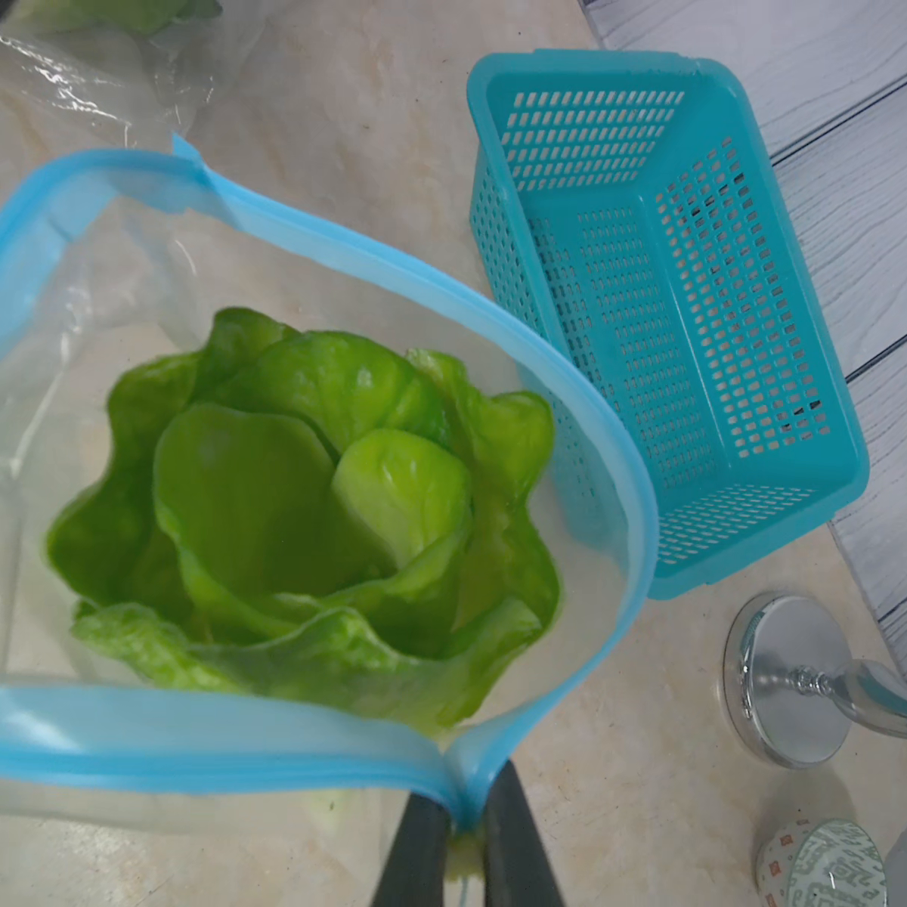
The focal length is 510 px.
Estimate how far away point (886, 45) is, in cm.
37.4
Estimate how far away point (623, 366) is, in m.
0.449
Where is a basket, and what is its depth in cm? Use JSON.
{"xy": [682, 314], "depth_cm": 47.7}
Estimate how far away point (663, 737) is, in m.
0.413
